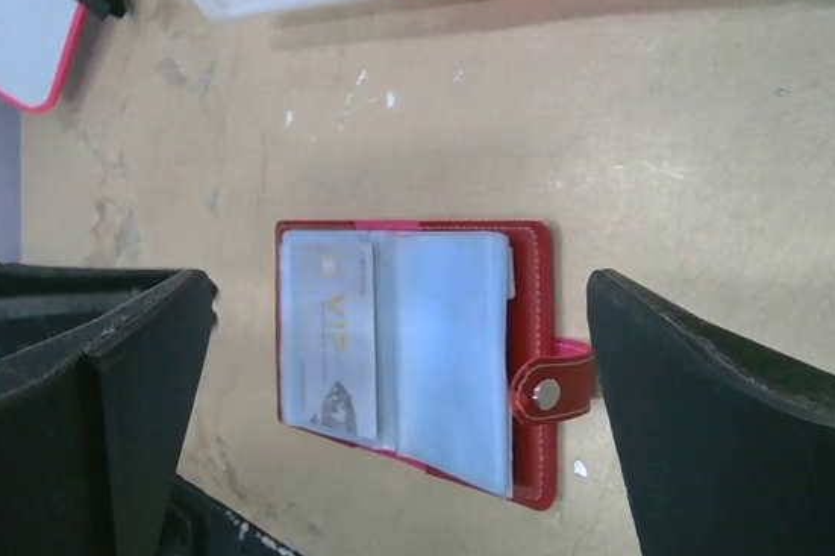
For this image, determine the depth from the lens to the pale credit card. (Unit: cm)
It's 30.1 cm away.
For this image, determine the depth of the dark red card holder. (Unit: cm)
It's 20.3 cm away.
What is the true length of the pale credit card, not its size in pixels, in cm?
About 8.7 cm, I think.
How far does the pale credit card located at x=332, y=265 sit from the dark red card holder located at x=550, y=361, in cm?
About 12.8 cm.
